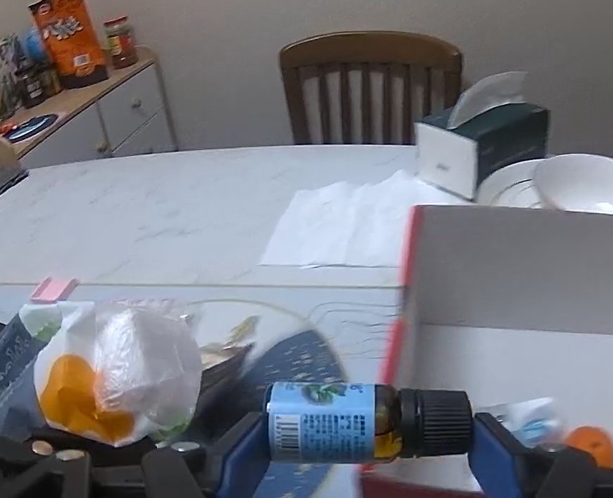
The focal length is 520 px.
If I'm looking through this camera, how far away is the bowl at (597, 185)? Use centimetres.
40.9 centimetres.
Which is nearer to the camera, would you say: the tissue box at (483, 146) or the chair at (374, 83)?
The tissue box.
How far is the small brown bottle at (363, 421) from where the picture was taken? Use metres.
0.129 metres.
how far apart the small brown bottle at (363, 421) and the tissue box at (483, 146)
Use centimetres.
44.5 centimetres.
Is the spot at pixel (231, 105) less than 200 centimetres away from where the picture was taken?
Yep.
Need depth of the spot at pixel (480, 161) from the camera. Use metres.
0.518 metres.
